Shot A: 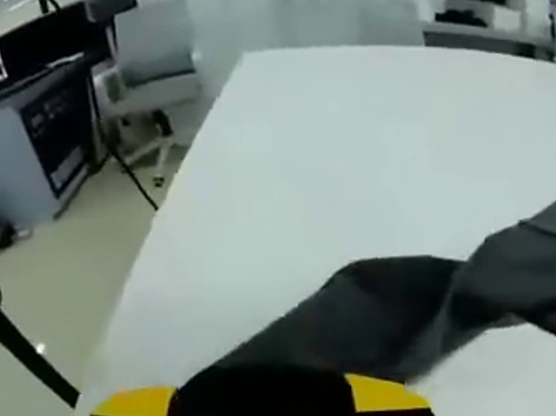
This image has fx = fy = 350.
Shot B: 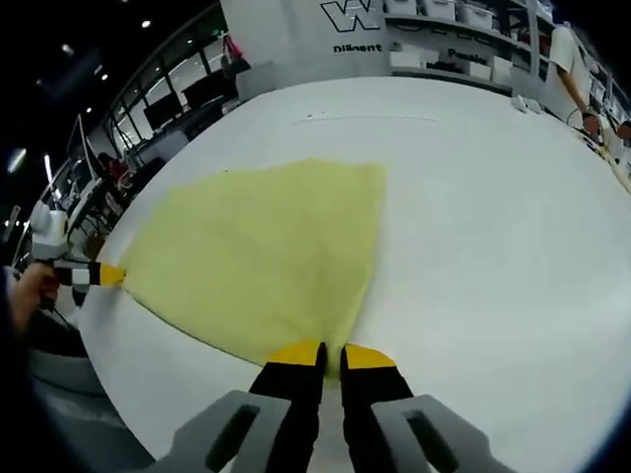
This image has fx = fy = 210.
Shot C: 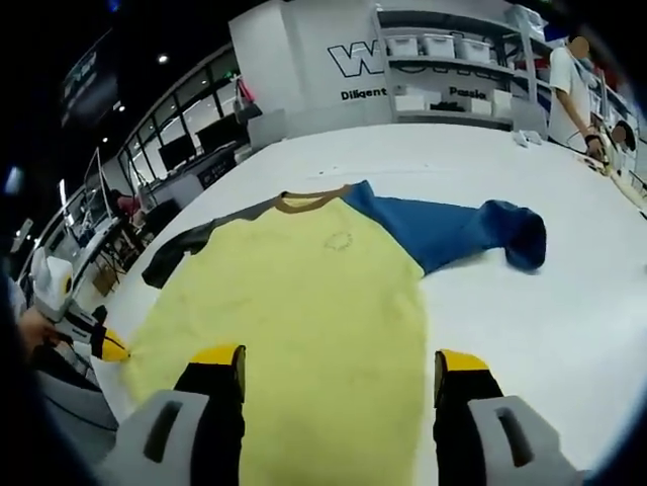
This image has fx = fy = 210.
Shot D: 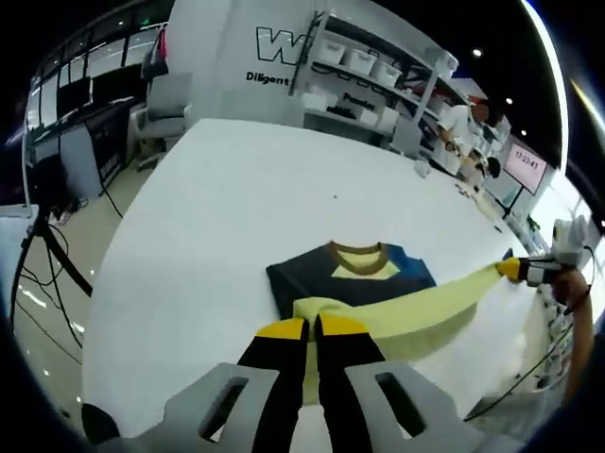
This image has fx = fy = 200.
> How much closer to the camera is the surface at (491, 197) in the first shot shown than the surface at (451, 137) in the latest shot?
903mm
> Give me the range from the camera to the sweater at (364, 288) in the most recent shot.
308mm
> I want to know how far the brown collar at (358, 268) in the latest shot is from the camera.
338mm
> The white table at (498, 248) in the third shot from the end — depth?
127mm
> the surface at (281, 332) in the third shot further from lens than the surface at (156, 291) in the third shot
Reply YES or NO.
NO
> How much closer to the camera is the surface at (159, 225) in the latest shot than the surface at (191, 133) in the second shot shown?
1373mm
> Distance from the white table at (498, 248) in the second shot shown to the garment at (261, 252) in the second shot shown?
199mm
